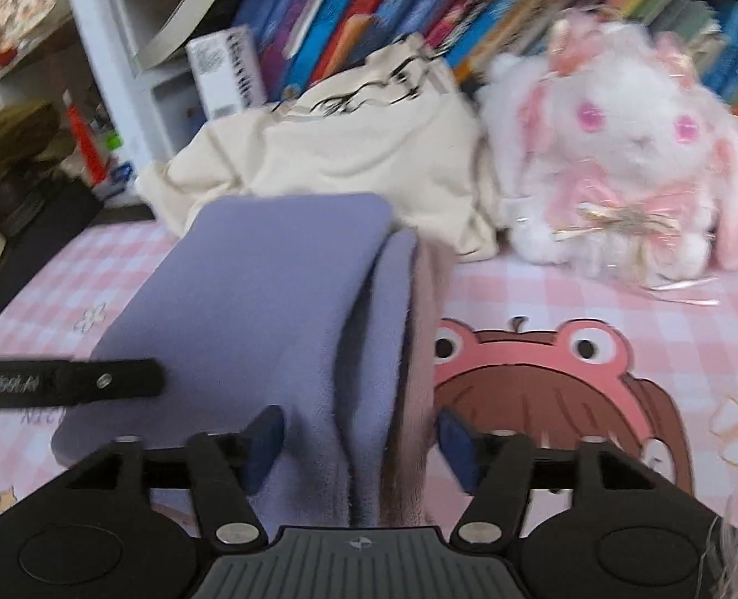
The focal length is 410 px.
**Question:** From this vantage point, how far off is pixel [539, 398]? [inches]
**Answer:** 7.8 in from the camera.

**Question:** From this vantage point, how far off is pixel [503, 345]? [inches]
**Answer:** 9.0 in from the camera.

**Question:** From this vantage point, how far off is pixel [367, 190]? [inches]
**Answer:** 12.0 in from the camera.

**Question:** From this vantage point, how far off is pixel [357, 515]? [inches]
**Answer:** 4.7 in from the camera.

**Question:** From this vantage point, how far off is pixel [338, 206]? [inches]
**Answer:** 10.6 in from the camera.

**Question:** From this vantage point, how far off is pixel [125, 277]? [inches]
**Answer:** 14.0 in from the camera.

